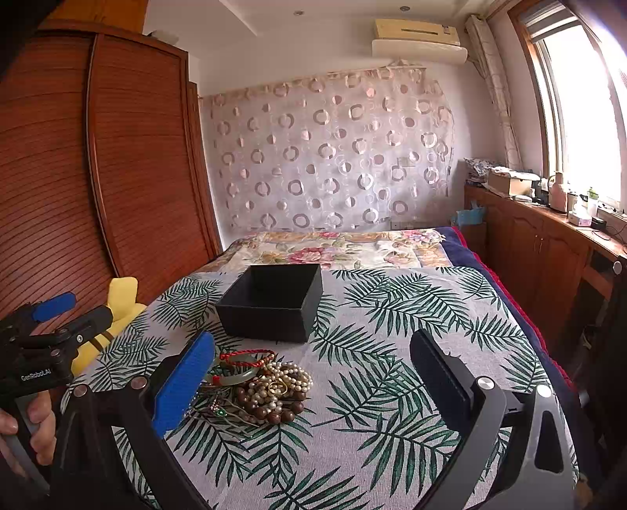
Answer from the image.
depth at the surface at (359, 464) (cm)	15.2
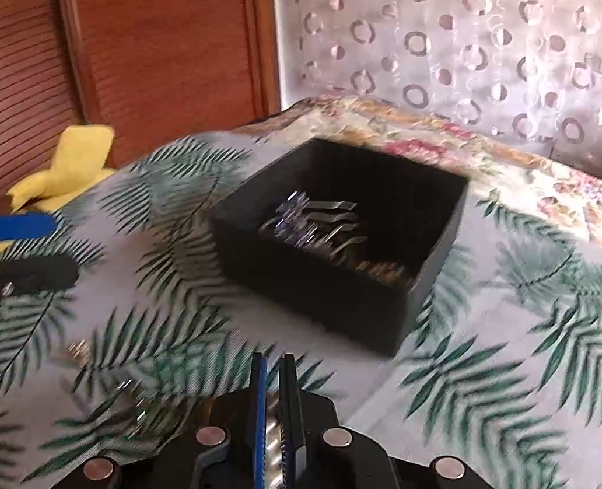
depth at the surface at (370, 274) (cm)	16.0
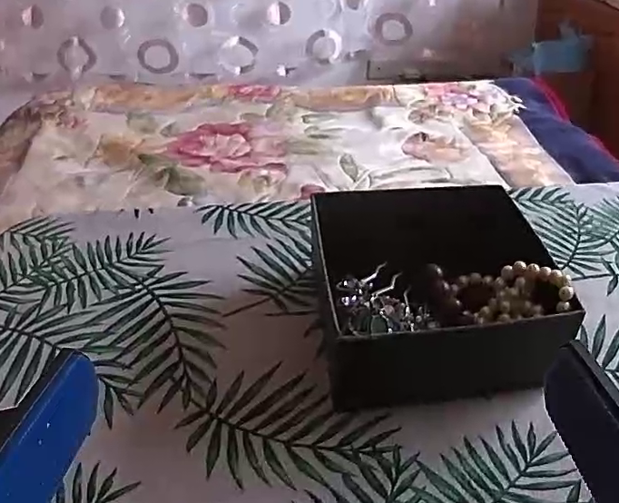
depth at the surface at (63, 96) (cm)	131.4
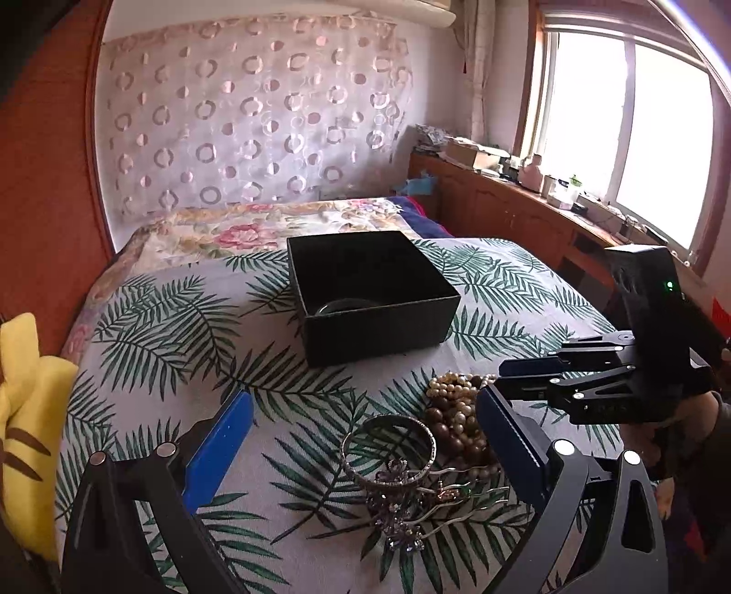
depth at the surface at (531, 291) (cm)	35.8
